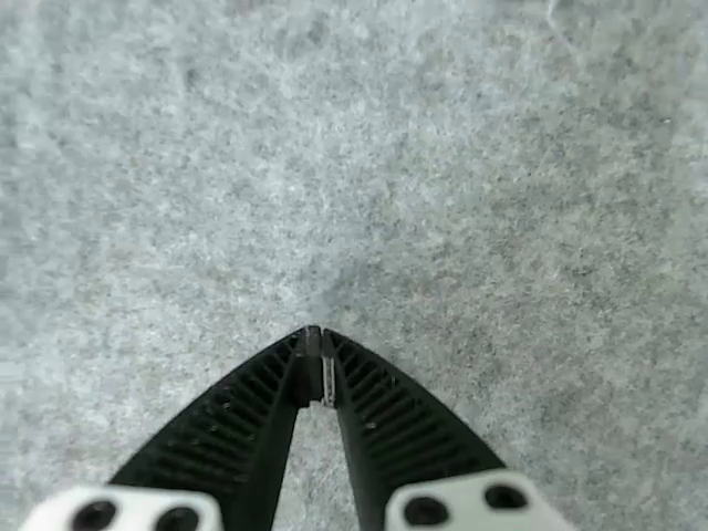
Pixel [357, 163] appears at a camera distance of 126 mm.
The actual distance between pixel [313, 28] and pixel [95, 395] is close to 110 mm.
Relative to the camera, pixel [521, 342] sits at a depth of 135 mm.
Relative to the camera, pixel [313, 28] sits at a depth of 120 mm.
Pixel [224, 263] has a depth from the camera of 130 mm.
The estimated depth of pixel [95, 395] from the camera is 135 mm.
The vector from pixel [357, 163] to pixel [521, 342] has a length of 65 mm.
